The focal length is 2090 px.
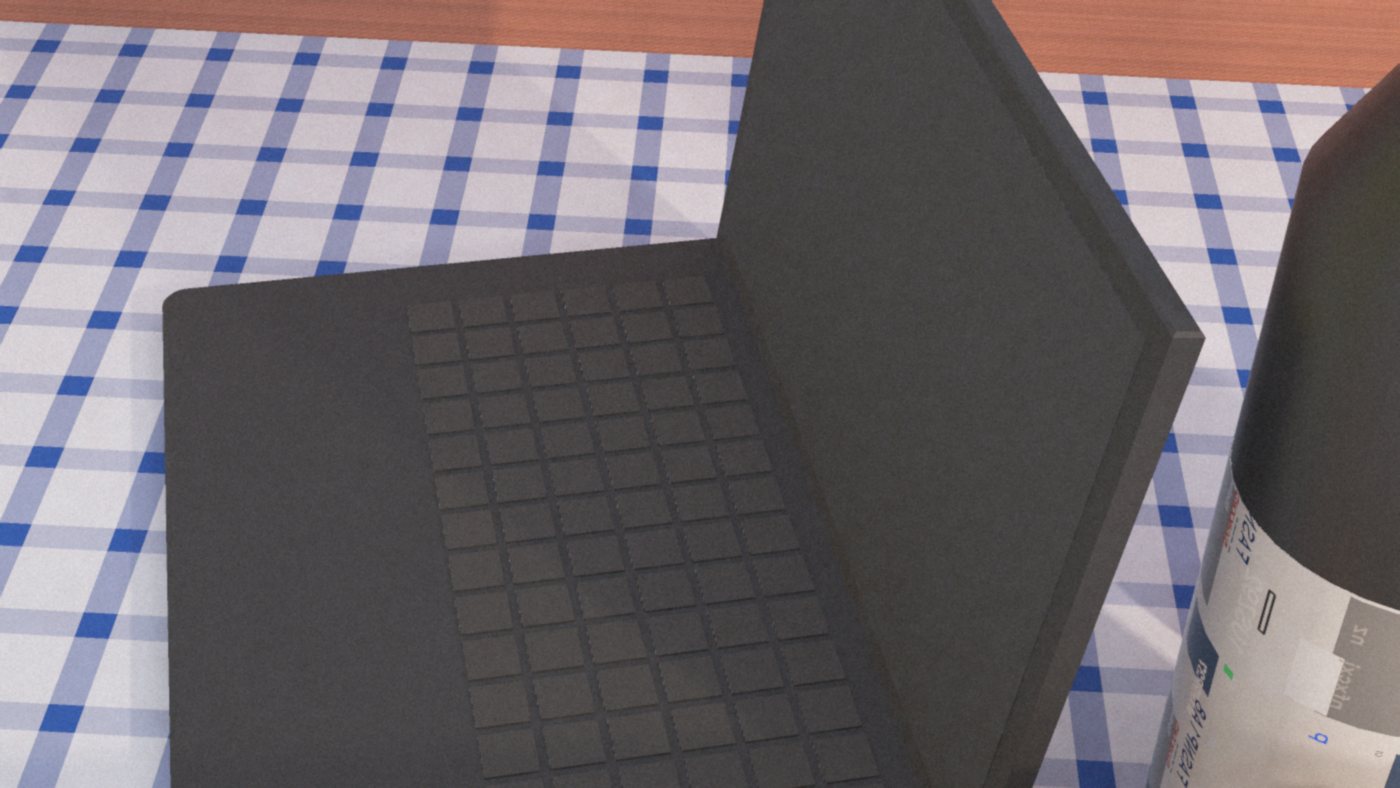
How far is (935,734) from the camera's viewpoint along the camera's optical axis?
0.583 metres

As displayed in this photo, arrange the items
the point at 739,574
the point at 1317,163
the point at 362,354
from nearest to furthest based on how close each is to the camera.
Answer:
the point at 1317,163 → the point at 739,574 → the point at 362,354

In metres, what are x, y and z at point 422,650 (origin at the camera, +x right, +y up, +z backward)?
(-0.084, -0.077, -0.632)

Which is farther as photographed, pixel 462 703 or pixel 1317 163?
pixel 462 703

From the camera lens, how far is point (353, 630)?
637mm

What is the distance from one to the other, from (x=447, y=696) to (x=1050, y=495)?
0.668 ft

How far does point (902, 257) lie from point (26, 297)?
13.97 inches

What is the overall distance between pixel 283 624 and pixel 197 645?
0.026m

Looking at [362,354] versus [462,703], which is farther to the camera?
[362,354]

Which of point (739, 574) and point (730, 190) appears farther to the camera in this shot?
point (730, 190)

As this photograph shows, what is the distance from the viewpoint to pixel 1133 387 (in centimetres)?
46.8

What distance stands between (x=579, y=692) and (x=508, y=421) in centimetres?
12.7

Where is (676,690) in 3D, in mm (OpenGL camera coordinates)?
(-7, -88, -621)

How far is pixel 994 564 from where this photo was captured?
21.37 inches

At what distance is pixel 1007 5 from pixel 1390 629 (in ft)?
1.646

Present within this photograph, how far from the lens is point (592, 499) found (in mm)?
684

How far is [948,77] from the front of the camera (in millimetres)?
572

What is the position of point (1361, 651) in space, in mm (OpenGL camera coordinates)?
(147, -57, -465)

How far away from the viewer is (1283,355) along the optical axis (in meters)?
0.452

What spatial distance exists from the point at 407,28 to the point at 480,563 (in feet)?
1.150

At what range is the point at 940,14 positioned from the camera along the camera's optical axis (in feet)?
1.896

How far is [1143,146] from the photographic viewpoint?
0.884 metres

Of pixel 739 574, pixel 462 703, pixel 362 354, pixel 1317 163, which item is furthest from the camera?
pixel 362 354
